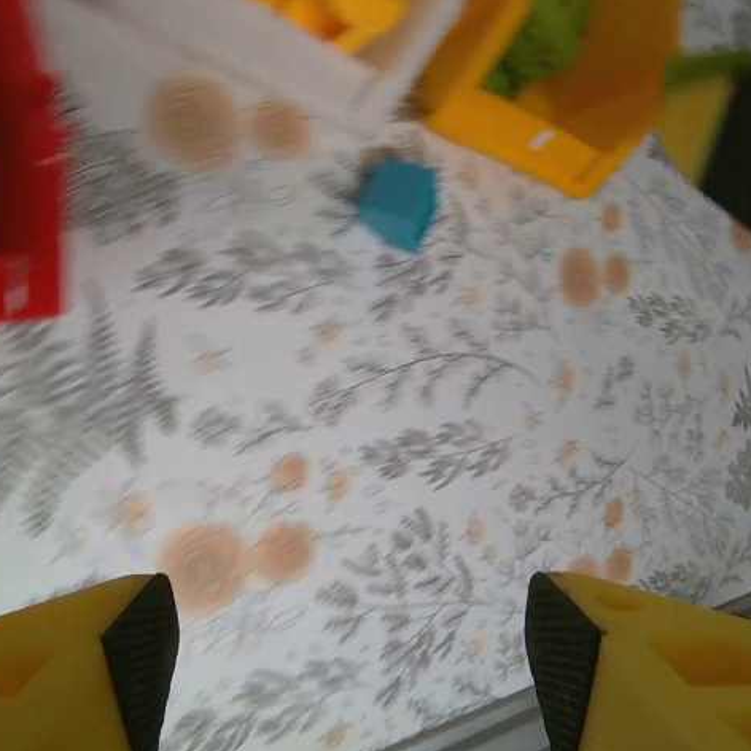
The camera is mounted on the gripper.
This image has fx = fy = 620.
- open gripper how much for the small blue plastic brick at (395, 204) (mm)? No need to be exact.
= 37
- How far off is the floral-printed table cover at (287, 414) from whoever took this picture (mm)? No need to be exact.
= 292
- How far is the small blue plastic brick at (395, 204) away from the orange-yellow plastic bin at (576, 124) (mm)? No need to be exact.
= 147
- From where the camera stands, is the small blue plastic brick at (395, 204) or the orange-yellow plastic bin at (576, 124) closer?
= small blue plastic brick
